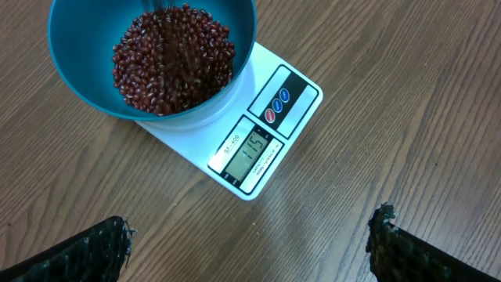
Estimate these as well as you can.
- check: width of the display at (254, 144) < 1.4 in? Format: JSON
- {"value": true}
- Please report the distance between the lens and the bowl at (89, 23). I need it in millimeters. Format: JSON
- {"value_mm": 232}
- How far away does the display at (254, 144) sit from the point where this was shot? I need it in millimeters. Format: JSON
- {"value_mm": 272}
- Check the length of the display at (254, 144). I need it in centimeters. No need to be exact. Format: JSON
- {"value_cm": 5}
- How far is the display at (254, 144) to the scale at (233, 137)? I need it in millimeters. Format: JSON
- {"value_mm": 24}
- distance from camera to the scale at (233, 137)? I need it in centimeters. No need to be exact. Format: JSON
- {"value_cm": 27}
